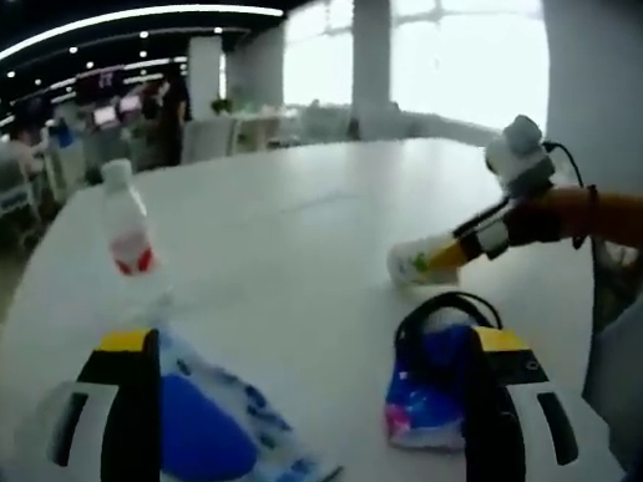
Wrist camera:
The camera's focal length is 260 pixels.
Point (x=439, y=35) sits 1.768 meters from the camera.
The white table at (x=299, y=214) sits 0.504 meters from the camera.
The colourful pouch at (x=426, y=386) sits 0.183 meters from the camera.
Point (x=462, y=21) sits 1.507 meters from the camera.
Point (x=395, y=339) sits 0.243 meters from the camera.
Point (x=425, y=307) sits 0.251 meters from the camera.
